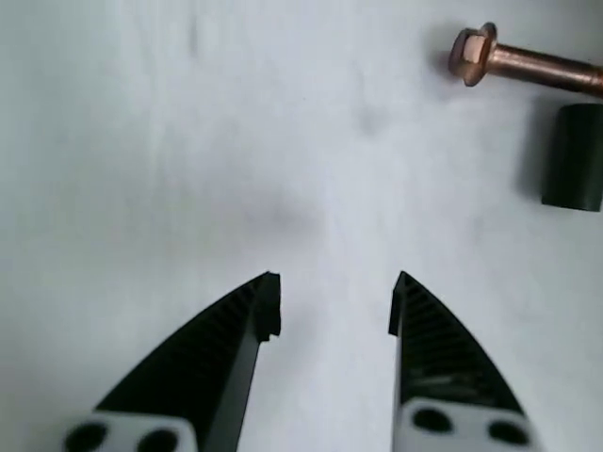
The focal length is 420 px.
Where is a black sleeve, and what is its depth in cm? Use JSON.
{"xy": [573, 157], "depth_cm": 14.3}
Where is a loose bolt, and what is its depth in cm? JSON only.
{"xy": [529, 64], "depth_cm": 14.6}
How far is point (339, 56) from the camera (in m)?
0.16
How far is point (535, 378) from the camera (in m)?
0.16
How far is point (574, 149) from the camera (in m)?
0.14
